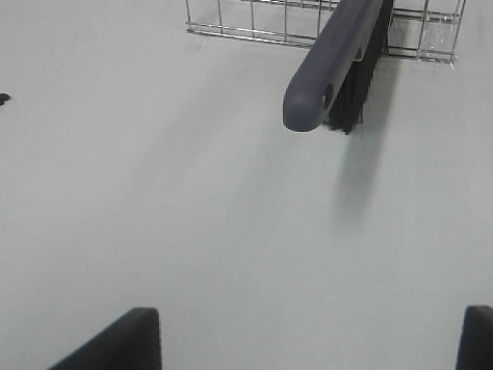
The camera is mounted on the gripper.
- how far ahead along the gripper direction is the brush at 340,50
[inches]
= 10.8
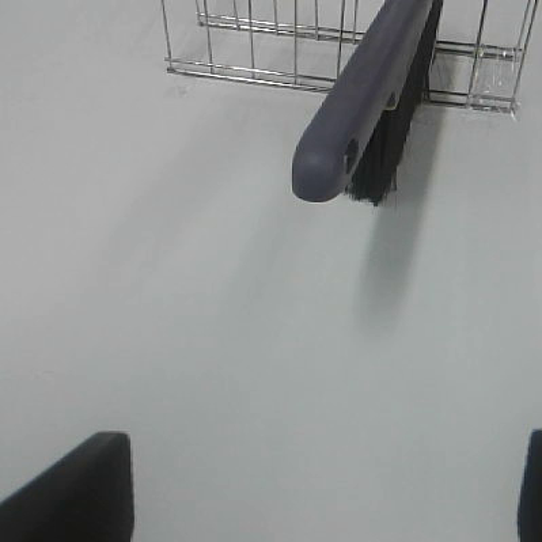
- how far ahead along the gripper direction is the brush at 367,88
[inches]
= 11.0
